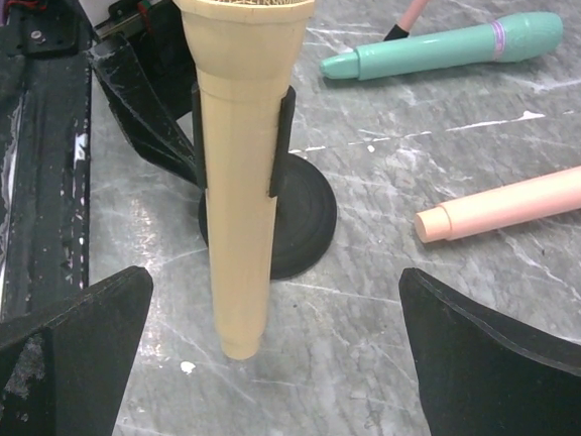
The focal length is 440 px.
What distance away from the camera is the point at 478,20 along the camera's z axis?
479mm

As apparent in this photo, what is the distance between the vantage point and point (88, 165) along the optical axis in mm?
395

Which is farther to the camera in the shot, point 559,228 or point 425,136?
point 425,136

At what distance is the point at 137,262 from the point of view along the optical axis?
1.165ft

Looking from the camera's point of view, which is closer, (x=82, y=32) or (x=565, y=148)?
(x=565, y=148)

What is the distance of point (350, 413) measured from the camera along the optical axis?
308 mm

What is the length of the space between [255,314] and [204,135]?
4.43 inches

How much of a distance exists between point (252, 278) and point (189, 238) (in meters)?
0.154

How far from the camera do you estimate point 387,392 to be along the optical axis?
0.315 metres

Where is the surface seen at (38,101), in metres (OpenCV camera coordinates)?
(-0.245, -0.113, 0.422)

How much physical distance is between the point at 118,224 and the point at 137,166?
0.059 meters

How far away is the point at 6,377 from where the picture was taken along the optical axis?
75 mm

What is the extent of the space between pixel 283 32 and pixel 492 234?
29.4cm

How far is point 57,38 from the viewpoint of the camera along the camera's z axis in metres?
0.448

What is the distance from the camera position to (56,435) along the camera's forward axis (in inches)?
3.60

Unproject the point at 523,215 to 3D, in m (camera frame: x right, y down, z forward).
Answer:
(0.185, -0.002, 0.348)

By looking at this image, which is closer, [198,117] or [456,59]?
[198,117]
